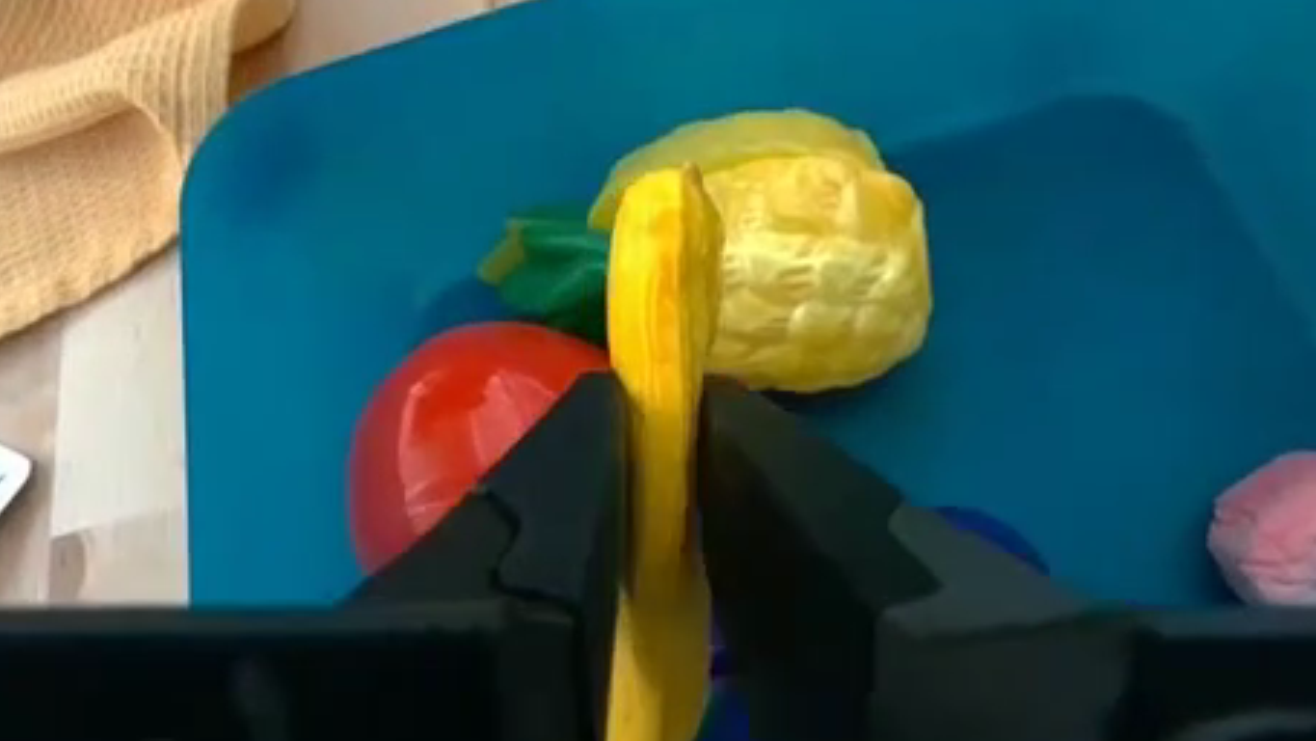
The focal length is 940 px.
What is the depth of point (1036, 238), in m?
0.19
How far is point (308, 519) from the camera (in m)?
0.15
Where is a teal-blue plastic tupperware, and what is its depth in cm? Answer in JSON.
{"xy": [1138, 21], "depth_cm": 18.2}
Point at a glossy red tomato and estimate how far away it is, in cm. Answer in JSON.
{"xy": [484, 374], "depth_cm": 14.5}
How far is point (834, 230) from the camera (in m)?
0.15
